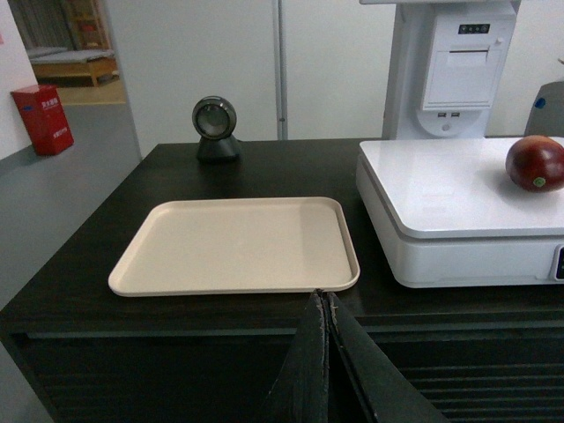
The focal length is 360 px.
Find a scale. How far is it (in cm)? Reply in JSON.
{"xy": [443, 87], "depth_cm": 59.4}
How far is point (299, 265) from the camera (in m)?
0.456
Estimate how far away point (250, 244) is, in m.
0.501
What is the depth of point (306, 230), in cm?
52.7
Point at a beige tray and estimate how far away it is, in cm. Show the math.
Position in the image: (245, 244)
Edge pixels: (126, 249), (351, 243)
Apparent span = √((351 − 126)² + (249 − 243)²) = 225 px
Physical span ≈ 30.6 cm
Distance from the camera = focal length × physical span ÷ apparent span = 360 × 30.6 ÷ 225 = 49.0 cm
